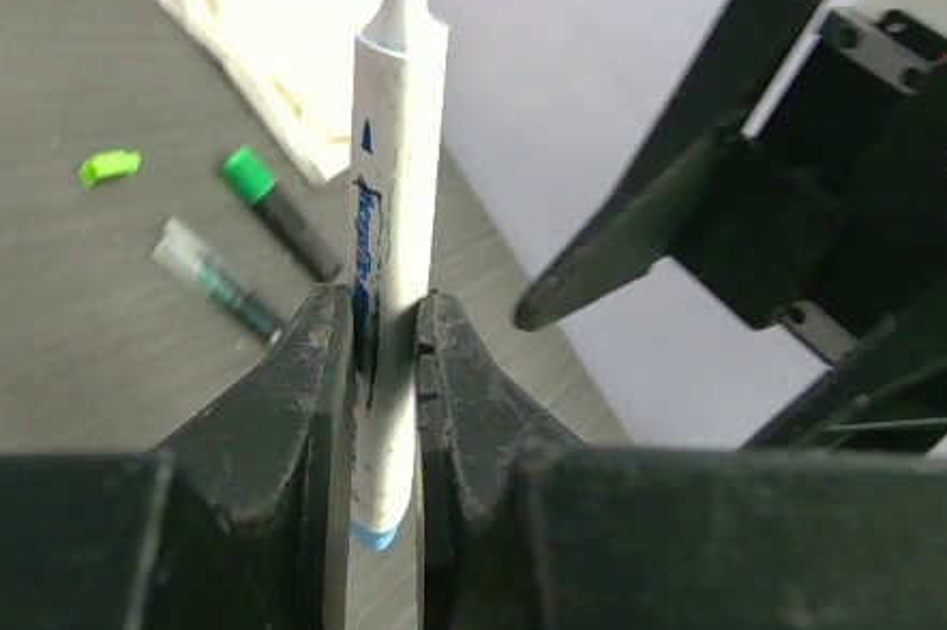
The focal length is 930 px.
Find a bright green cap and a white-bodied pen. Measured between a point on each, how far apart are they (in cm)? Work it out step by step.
Bright green cap: at (245, 172), depth: about 59.7 cm
White-bodied pen: at (397, 97), depth: about 12.1 cm
Difference in the image plane: about 9.6 cm
Depth difference = 59.7 - 12.1 = 47.6 cm
Straight-line distance = sqrt(difference in the image plane^2 + depth difference^2) = sqrt(9.6^2 + 47.6^2) = 48.6 cm
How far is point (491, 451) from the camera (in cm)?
8.2
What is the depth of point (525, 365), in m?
0.751
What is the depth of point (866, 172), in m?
0.250
